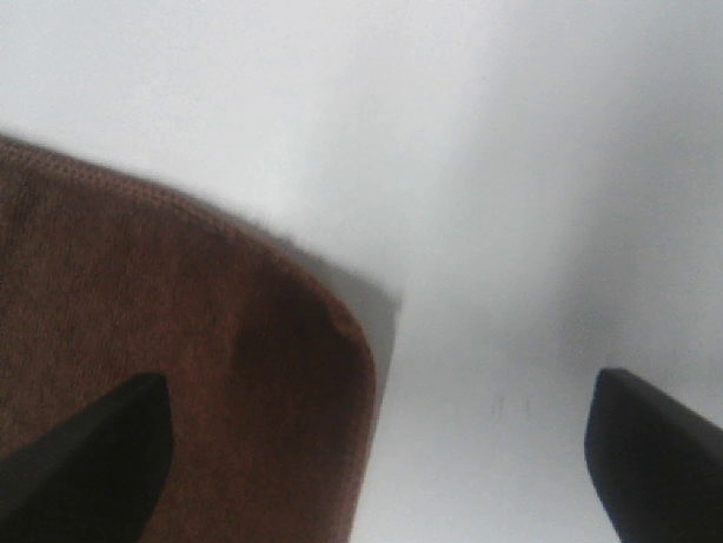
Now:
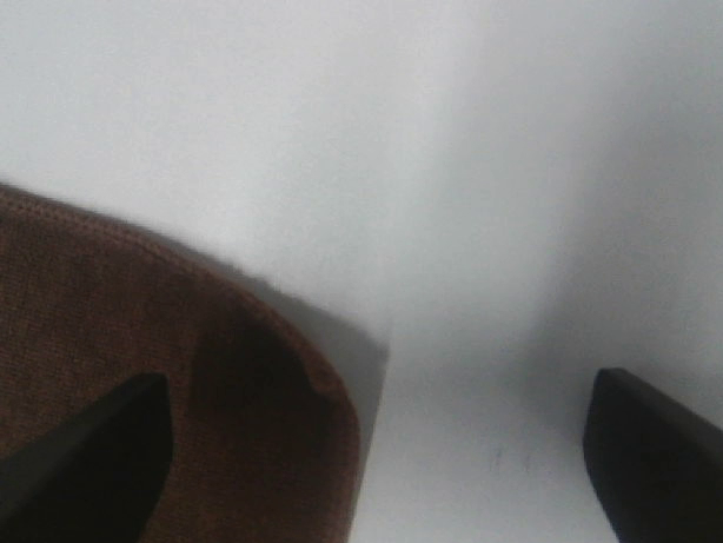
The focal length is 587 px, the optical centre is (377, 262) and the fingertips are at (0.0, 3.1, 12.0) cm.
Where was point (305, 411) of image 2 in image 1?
[327, 356]
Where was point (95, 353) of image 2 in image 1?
[134, 307]
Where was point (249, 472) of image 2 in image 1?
[274, 416]
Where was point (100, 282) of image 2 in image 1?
[139, 240]
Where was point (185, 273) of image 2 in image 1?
[217, 231]
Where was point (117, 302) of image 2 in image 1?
[154, 258]
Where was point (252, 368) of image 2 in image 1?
[280, 316]
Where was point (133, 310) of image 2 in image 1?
[169, 266]
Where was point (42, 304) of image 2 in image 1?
[85, 260]
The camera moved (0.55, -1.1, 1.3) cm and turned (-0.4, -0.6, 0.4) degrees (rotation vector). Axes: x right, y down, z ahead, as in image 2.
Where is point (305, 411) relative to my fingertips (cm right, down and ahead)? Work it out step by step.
In image 1: (327, 356)
Lens distortion: small
With the camera's turn undone = (327, 356) rotated by (0.4, 0.6, -0.4) degrees = (334, 352)
Parallax in y = 352 - 411 = -59 px
Pixels from centre = 352 - 262 = 90 px
Depth = (focal length · move down - pixels from centre · move ahead) / parallax = (587 · (-1.1) - 90 · 1.3) / (-59) = (-645.7 - 117) / (-59) = -762.7 / (-59) = 12.9 cm
Right of the camera = (x - centre x) · depth / focal length = (305 - 377) · 12.9 / 587 = -1.6 cm
Down from the camera = (y - centre y) · depth / focal length = (411 - 262) · 12.9 / 587 = 3.3 cm
Offset = (right, down, depth) - fingertips = (-1.6, 3.3, 12.9) - (0.0, 3.1, 12.0) = (-1.6, 0.2, 0.9) cm
Would the fingertips close on that exact spot? maybe
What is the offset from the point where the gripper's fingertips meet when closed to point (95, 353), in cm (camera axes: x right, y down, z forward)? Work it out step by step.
In image 1: (134, 307)
Lens distortion: small
With the camera's turn undone = (134, 307) rotated by (0.4, 0.6, -0.4) degrees = (142, 304)
Parallax in y = 304 - 353 = -49 px
Pixels from centre = 304 - 262 = 42 px
Depth = (focal length · move down - pixels from centre · move ahead) / parallax = (587 · (-1.1) - 42 · 1.3) / (-49) = (-645.7 - 54.6) / (-49) = -700.3 / (-49) = 14.3 cm
Right of the camera = (x - centre x) · depth / focal length = (95 - 377) · 14.3 / 587 = -6.9 cm
Down from the camera = (y - centre y) · depth / focal length = (353 - 262) · 14.3 / 587 = 2.2 cm
Offset = (right, down, depth) - fingertips = (-6.9, 2.2, 14.3) - (0.0, 3.1, 12.0) = (-6.9, -0.9, 2.3) cm
Would the fingertips close on that exact spot? no
